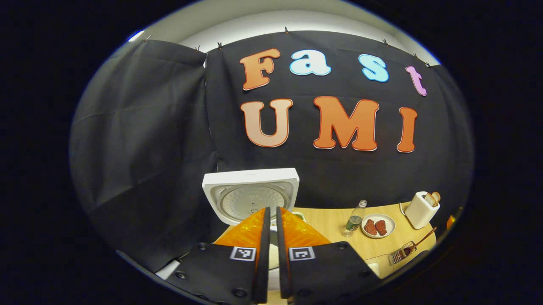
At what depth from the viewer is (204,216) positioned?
2.854ft

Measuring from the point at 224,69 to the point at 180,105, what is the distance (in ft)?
1.64

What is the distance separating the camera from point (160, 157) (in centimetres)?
56.2

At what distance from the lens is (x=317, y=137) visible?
700 mm

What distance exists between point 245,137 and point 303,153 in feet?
1.35

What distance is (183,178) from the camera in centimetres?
72.6

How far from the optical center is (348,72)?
21.03 inches

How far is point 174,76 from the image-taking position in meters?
0.60

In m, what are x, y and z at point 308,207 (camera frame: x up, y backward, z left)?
(-0.396, -0.800, -0.235)

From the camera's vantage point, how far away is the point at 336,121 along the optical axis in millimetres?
638

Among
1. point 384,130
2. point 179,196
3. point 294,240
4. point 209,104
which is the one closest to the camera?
point 294,240

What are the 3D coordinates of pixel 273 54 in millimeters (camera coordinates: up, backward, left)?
(770, -679, -8)

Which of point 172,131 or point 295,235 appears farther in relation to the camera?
point 172,131

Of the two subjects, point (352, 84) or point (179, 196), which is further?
point (179, 196)

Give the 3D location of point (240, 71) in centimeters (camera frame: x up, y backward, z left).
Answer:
(69.2, -80.6, 23.1)

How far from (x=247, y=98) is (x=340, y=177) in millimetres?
816

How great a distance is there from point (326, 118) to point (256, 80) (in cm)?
53.6

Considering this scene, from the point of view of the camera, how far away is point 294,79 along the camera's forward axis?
67.5 centimetres

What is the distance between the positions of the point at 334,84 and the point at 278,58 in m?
0.42

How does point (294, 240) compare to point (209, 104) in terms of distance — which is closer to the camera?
point (294, 240)

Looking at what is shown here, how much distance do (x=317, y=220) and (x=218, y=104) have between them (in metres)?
1.09

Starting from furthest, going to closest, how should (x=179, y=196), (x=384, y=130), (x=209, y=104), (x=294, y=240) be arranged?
(x=209, y=104) > (x=179, y=196) > (x=384, y=130) > (x=294, y=240)

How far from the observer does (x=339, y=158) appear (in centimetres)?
67.6
